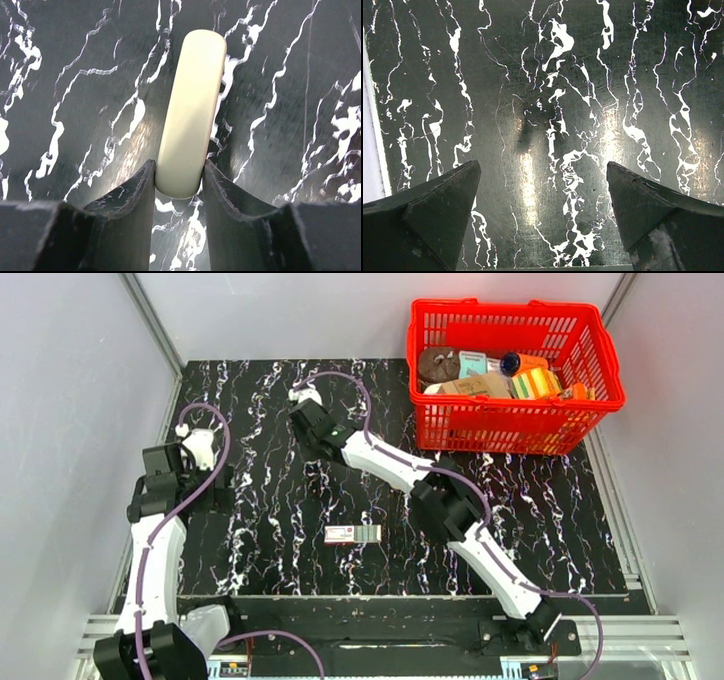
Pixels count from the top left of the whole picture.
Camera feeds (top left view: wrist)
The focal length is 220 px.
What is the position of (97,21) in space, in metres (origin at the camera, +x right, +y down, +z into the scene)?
(-0.069, -0.093, 0.176)

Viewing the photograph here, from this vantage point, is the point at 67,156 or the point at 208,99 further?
the point at 67,156

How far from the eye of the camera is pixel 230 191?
9.1 centimetres

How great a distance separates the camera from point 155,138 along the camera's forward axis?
179 mm

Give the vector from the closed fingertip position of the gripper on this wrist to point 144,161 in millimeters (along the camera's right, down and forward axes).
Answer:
(-29, 0, 32)

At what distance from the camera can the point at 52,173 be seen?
0.628 ft

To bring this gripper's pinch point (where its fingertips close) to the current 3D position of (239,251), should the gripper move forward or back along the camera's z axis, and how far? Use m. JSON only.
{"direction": "back", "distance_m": 0.086}

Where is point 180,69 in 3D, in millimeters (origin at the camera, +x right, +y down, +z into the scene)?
(-1, -42, 136)

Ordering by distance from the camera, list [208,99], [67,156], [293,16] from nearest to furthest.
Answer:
[208,99]
[293,16]
[67,156]

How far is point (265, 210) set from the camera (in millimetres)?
68

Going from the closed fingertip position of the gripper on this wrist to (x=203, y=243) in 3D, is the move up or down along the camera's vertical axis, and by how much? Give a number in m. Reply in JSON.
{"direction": "down", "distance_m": 0.068}

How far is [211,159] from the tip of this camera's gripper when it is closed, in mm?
36

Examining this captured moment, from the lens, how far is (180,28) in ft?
0.556

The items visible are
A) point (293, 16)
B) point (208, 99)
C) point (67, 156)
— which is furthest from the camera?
point (67, 156)

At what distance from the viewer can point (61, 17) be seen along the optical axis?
7.02 inches

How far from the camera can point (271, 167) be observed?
0.562ft

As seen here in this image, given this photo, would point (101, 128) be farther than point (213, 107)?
Yes

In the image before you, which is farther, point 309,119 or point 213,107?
point 309,119

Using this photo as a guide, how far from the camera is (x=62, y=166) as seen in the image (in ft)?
0.623

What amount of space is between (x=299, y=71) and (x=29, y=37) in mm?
219

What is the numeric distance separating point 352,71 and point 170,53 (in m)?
0.136

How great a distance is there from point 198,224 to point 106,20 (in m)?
0.180

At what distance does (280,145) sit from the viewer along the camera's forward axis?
169 mm

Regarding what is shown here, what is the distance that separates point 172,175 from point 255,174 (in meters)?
0.074

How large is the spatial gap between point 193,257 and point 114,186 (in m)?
0.089

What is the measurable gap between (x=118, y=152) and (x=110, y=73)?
0.065m

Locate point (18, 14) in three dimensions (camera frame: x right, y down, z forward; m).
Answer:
(-0.137, -0.103, 0.182)
